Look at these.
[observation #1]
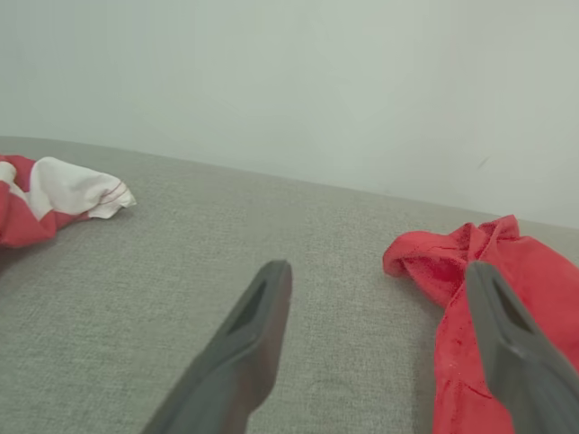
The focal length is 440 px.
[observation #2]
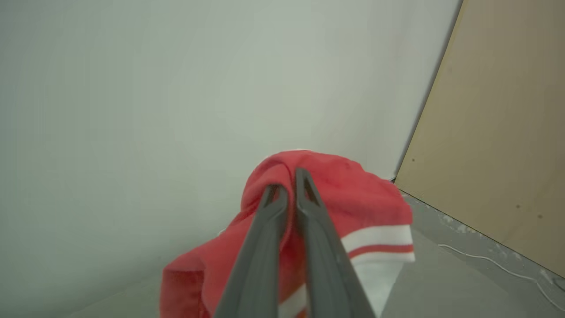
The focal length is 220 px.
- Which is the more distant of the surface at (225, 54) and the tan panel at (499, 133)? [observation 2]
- The farther one is the tan panel at (499, 133).
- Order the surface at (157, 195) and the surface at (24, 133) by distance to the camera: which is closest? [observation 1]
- The surface at (157, 195) is nearer the lens.
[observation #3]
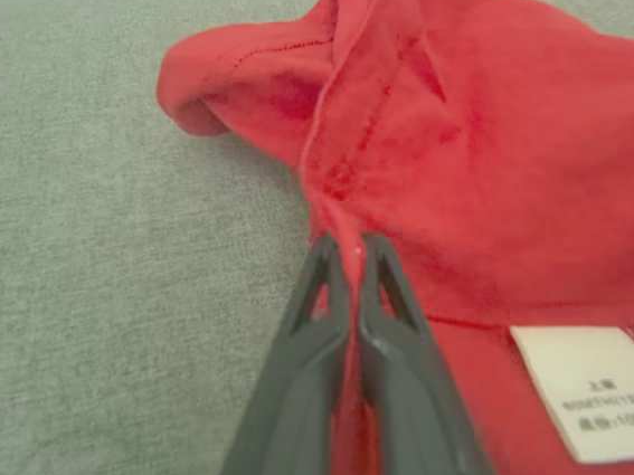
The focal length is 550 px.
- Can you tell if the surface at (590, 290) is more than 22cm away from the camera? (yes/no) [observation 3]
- no
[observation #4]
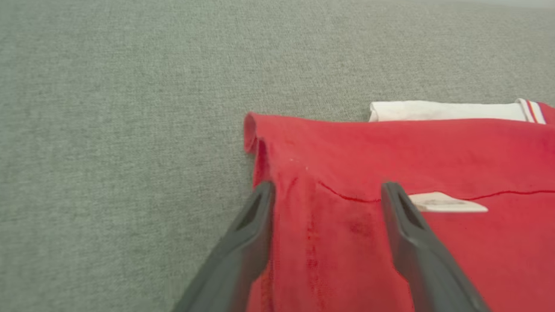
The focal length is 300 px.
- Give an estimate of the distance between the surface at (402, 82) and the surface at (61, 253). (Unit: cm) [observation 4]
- It comes to 19.9cm.
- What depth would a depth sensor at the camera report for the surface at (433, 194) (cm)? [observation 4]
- The surface at (433, 194) sits about 13.3cm away.
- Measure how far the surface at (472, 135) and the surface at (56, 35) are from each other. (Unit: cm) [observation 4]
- Best guess: 23.0cm.
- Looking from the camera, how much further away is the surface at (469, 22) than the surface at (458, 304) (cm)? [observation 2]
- 40.4cm behind.
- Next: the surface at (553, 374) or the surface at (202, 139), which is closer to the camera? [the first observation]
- The surface at (553, 374).
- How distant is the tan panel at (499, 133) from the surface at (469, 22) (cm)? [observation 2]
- Roughly 46.4cm.
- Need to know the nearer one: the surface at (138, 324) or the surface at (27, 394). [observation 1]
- The surface at (27, 394) is closer to the camera.
